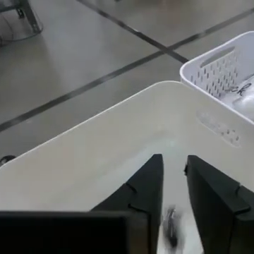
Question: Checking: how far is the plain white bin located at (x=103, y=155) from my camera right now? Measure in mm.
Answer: Roughly 242 mm.

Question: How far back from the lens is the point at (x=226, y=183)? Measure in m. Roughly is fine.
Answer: Roughly 0.07 m.

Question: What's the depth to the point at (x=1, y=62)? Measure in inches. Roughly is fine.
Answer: Roughly 87 in.

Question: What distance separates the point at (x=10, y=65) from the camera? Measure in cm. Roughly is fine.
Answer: Roughly 217 cm.

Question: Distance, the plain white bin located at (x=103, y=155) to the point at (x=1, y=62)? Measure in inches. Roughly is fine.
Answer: Roughly 92 in.

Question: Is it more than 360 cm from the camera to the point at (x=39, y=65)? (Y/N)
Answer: N.

